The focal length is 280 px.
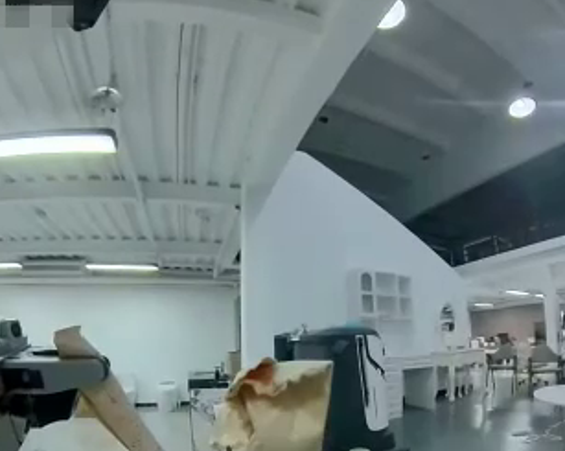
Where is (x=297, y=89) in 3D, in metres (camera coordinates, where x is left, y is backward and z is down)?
(-0.079, -1.631, -0.786)

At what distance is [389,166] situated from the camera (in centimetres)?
810.8

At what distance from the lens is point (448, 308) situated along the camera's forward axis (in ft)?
13.590

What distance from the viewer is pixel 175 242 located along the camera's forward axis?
171.02 inches

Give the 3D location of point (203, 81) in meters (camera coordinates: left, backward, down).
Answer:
(0.505, -1.833, -0.960)

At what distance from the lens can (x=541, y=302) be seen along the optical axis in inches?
247.90

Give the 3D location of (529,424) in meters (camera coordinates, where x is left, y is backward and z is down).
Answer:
(-2.621, -1.748, 1.816)

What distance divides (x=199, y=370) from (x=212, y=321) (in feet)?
3.461

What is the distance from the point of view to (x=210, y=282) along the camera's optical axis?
5.488 metres

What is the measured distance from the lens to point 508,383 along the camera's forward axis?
142.81 inches

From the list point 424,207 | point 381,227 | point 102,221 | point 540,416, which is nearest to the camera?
point 540,416

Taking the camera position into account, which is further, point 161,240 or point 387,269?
point 161,240

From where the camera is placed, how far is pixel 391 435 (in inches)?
66.03

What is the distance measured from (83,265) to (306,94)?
15.485ft

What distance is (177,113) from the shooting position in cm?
206.4

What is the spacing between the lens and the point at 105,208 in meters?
3.275

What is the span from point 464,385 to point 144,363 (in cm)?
589.6

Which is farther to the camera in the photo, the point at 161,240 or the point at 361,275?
the point at 161,240

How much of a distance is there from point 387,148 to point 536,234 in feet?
14.075

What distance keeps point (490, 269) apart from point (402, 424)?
4.945m

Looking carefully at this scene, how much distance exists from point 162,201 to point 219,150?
852 mm

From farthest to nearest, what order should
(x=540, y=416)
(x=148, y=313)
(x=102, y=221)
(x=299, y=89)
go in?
(x=148, y=313), (x=102, y=221), (x=540, y=416), (x=299, y=89)

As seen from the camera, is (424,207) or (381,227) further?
(424,207)
